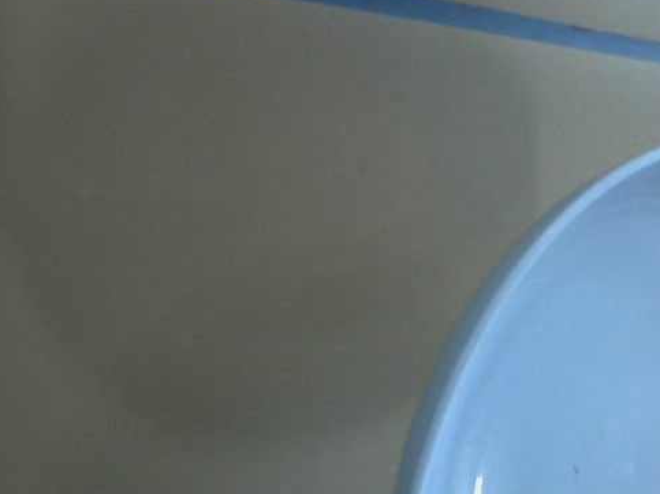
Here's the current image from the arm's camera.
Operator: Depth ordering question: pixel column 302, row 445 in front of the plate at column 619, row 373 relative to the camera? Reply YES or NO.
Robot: NO
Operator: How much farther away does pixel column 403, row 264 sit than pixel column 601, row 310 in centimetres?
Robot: 7.8 centimeters
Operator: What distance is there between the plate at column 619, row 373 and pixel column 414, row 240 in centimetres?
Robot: 10.0 centimeters
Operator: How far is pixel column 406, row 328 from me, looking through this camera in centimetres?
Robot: 28.0 centimeters
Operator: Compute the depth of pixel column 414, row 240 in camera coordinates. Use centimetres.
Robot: 27.2 centimeters
